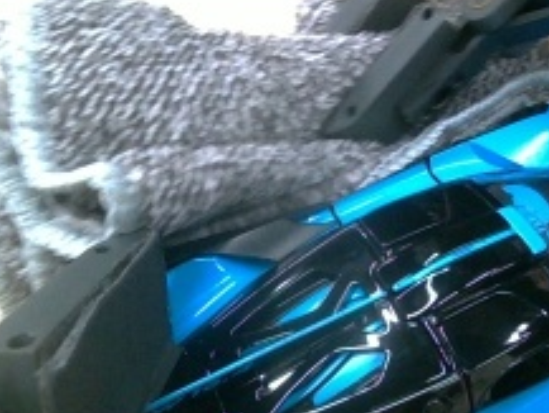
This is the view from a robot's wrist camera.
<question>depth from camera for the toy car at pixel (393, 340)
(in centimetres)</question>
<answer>9.1 centimetres from the camera.</answer>
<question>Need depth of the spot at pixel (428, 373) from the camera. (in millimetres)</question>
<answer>Maybe 88 millimetres.</answer>
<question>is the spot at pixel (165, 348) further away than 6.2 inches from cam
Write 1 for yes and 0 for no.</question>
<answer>0</answer>
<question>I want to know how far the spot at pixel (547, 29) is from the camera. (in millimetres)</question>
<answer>Looks like 113 millimetres.</answer>
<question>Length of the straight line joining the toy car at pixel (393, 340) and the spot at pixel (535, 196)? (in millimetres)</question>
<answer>Looks like 47 millimetres.</answer>
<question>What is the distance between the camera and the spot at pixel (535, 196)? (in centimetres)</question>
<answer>11.1 centimetres, roughly.</answer>
